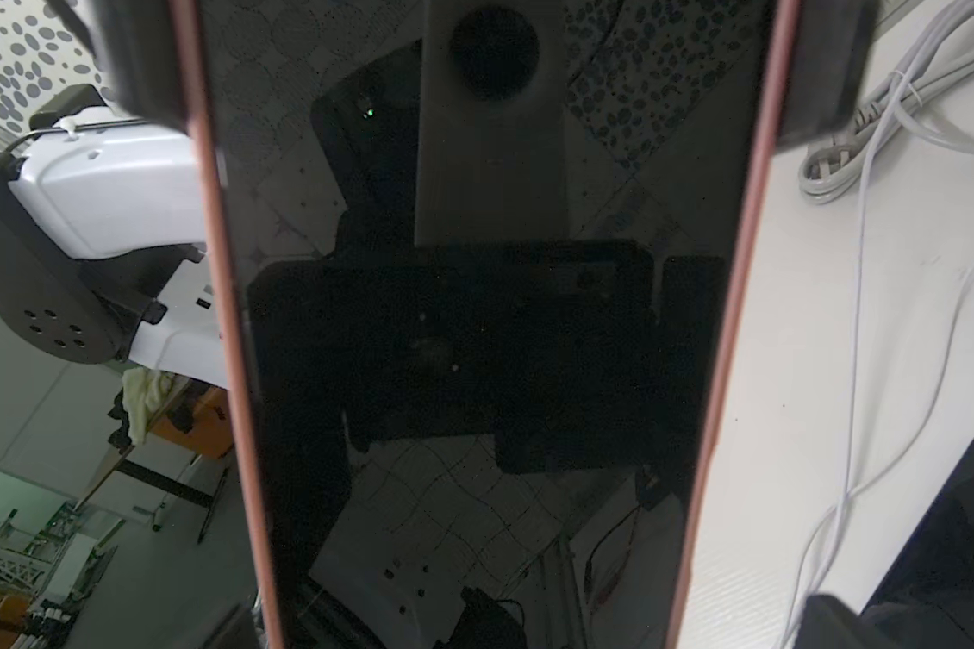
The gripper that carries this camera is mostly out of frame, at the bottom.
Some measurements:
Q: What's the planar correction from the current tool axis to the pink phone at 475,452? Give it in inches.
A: 0.3 to the left, 1.1 up
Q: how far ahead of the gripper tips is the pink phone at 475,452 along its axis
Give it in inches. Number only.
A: 0.3
